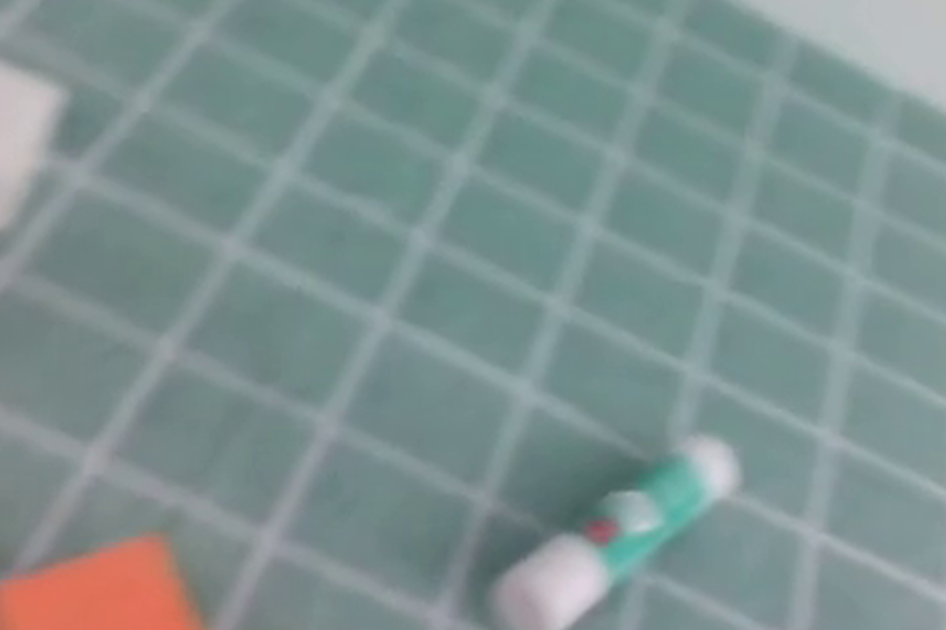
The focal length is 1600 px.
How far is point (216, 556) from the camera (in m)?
0.421
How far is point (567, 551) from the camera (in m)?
0.437
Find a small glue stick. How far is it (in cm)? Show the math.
Position in the image: (546, 594)
Edges: (594, 508), (637, 565)
Apparent size = √((637 - 594)² + (565 - 508)²) = 71 px
True size ≈ 2.0 cm
Distance from the camera = focal length · true size / apparent size = 1600 · 2.0 / 71 = 45.1 cm
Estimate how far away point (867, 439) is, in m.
0.550
